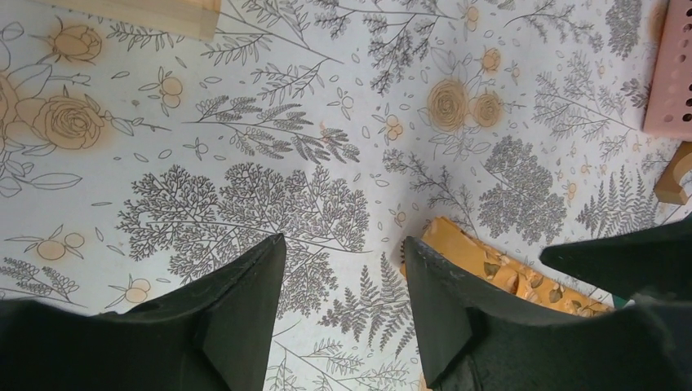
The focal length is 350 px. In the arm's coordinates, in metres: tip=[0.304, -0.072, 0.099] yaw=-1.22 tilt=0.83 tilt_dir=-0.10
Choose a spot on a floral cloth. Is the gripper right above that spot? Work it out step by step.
Floral cloth: at (361, 117)
Going straight down, the gripper lands at: (285, 208)
Offset right in the image: about 0.055 m
Offset up in the image: about 0.060 m
Image right, in the arm's axes = (cos(yaw), sin(yaw)) = (cos(-1.22), sin(-1.22)) = (0.344, -0.939)
Image up, in the arm's axes = (-sin(yaw), cos(yaw)) = (0.939, 0.344)
Move = offset right * image right + offset up * image up = 0.055 * (0.344, -0.939) + 0.060 * (0.939, 0.344) = (0.075, -0.031) m
New position = tip + move = (0.304, -0.072) + (0.075, -0.031) = (0.379, -0.103) m
Distance to move = sqrt(0.075^2 + (-0.031)^2) = 0.081 m
Lined up (within 0.02 m)? 0.081 >= 0.02, so no
